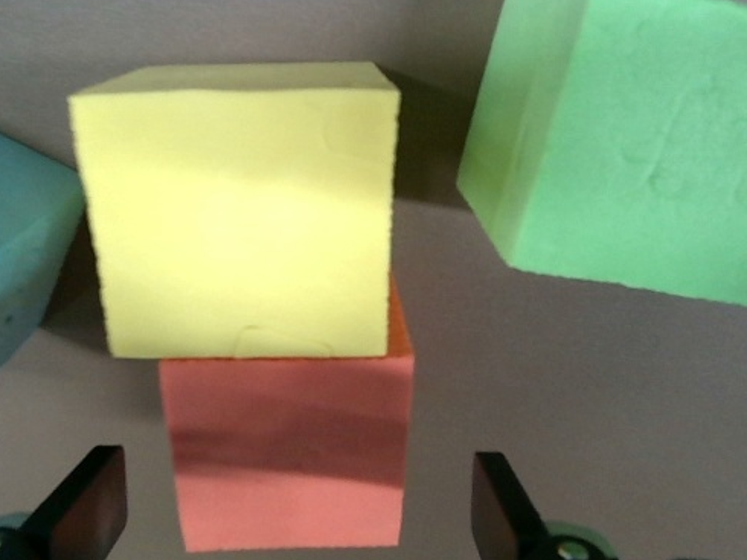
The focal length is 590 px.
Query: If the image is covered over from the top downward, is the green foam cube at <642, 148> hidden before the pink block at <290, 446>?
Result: yes
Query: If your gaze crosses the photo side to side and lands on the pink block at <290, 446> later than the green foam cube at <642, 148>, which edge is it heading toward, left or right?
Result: left
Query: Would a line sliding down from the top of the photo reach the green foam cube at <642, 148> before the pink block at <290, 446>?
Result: yes
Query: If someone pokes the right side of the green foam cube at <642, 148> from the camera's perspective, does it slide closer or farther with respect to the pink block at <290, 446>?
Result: closer
